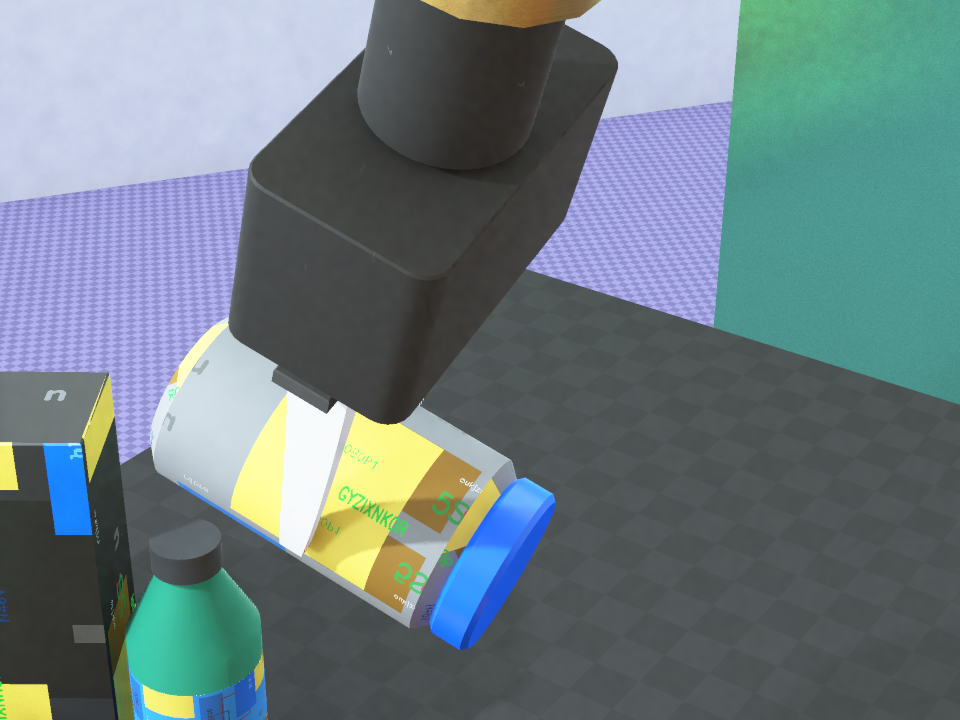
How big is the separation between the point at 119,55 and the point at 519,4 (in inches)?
118.79

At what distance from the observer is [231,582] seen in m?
0.739

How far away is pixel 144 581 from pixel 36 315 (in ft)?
6.779

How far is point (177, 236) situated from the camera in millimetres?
3201

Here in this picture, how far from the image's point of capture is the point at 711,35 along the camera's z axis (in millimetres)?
3737

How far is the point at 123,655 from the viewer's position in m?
0.770

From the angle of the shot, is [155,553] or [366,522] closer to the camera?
[366,522]

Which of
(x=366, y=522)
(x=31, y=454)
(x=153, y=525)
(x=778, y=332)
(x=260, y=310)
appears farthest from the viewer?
(x=778, y=332)

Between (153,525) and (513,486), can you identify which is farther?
(153,525)

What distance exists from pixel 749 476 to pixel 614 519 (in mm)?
96

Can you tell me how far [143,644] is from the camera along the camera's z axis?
0.727 metres

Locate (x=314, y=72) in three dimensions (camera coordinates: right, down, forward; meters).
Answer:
(-0.329, -0.571, 3.440)

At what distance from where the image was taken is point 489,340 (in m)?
1.190

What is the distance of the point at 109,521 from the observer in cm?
73.8

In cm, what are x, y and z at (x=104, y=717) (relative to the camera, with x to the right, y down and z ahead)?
(-16.3, 15.5, 75.3)

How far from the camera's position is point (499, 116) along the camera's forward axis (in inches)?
16.85

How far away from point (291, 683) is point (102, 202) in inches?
101.62

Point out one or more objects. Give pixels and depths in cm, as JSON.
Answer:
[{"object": "bottle", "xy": [194, 633], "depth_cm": 72.2}]
